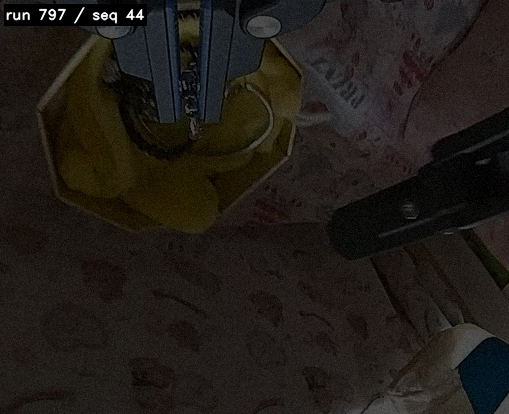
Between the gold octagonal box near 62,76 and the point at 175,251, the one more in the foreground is the gold octagonal box near 62,76.
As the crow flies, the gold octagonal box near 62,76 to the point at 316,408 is 25.0 cm.
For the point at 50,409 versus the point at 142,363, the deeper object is the point at 142,363.
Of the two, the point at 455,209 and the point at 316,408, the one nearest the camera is the point at 455,209.
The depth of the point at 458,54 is 27.0 cm.
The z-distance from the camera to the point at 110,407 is 17.2 cm.
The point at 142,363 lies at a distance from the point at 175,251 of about 10.5 cm.
